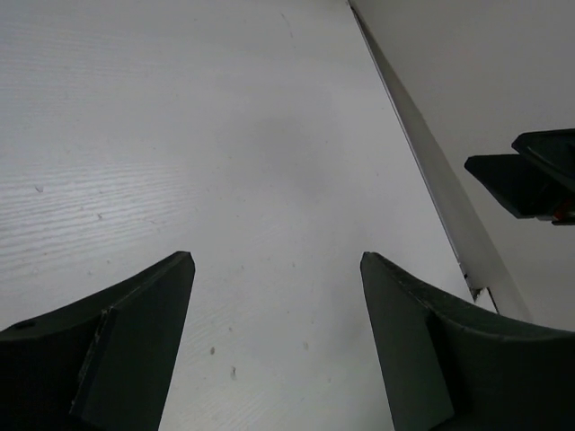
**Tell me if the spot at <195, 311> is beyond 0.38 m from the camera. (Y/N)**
N

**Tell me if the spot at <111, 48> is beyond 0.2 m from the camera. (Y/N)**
Y

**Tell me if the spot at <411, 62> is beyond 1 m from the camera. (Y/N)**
N

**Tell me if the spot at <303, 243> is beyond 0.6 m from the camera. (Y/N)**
N

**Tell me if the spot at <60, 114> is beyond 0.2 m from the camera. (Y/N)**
Y

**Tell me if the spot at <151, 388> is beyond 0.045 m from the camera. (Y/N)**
Y

